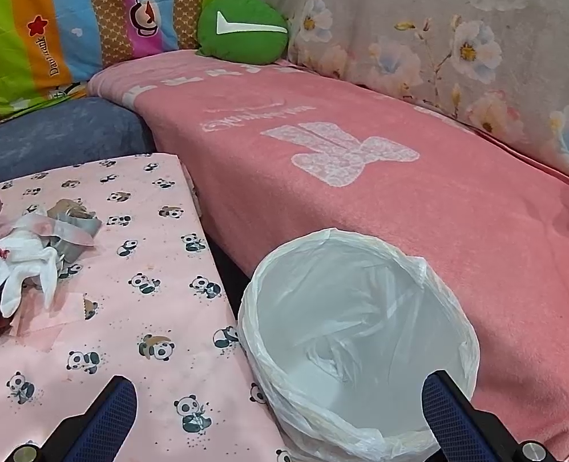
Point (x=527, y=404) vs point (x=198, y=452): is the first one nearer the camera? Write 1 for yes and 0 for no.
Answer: 0
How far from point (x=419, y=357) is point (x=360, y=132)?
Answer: About 47.7 cm.
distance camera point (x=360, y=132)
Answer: About 71.0 cm.
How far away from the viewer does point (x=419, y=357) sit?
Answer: About 39.8 cm.
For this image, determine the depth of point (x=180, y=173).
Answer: About 58.4 cm.
